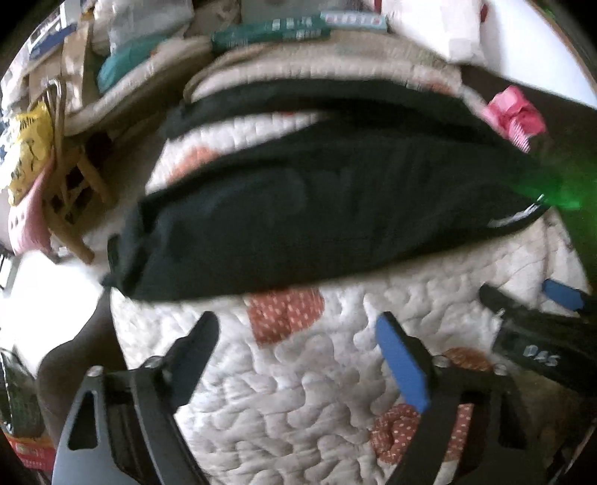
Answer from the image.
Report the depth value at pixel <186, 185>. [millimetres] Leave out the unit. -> 199
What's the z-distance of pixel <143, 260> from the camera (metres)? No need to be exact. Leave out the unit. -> 0.17
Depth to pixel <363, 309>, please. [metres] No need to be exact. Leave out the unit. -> 0.15
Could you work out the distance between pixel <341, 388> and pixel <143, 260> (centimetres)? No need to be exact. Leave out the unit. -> 19
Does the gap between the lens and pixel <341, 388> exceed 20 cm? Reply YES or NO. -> NO
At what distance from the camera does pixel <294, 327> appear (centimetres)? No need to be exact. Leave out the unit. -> 14
